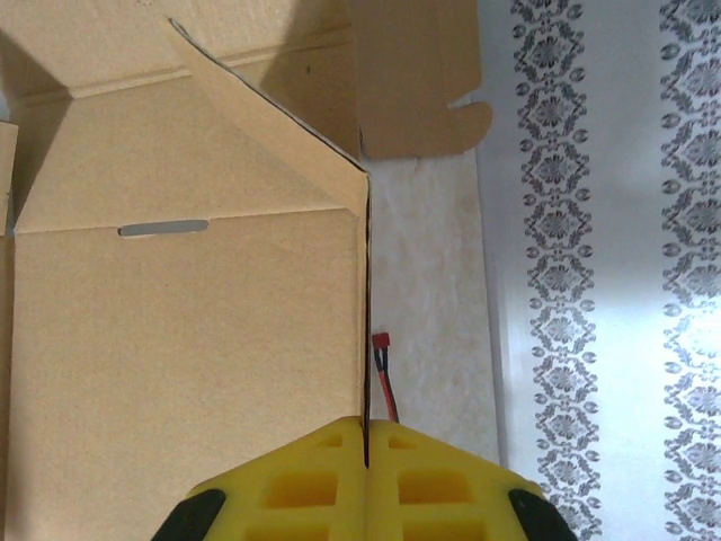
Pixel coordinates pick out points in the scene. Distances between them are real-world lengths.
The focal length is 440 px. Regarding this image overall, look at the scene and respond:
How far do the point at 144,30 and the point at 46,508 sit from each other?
178 mm

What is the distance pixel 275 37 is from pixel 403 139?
0.251 meters

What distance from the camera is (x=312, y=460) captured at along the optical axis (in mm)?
73

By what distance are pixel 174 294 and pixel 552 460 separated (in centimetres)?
53.2

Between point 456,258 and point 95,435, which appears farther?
point 456,258

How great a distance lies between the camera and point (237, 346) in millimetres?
147

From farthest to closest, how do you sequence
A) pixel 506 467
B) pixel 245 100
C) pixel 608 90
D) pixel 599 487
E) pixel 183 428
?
1. pixel 506 467
2. pixel 599 487
3. pixel 608 90
4. pixel 183 428
5. pixel 245 100

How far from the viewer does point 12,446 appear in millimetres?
170

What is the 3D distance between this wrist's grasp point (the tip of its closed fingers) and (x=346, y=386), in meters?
0.040

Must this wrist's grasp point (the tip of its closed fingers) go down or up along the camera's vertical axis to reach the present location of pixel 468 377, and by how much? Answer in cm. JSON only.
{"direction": "down", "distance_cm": 7.5}

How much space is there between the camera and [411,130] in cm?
38.3

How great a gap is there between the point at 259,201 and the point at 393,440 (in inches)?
3.61

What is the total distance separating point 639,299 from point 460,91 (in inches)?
10.89

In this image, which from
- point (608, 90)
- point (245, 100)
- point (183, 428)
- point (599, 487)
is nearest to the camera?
point (245, 100)

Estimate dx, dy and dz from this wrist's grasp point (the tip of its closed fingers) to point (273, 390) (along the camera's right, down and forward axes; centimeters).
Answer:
(-2.9, 0.2, 4.9)

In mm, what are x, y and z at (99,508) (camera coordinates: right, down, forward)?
(-97, 87, 164)

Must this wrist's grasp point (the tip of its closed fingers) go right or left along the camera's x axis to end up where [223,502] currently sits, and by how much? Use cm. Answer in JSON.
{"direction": "left", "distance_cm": 2.0}

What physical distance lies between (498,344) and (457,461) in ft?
1.650

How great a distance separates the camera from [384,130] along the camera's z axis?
354 millimetres

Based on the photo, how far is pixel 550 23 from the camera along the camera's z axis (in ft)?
1.470

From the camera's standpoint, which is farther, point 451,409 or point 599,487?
point 599,487

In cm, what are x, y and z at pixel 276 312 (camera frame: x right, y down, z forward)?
(-2.7, 1.2, 14.3)

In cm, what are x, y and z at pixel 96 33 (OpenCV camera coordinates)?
(-9.0, -8.2, 14.9)

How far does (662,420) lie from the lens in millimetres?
452

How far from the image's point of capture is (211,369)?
0.151 meters

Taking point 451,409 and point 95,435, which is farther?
point 451,409

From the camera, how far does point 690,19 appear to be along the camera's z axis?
0.380 meters
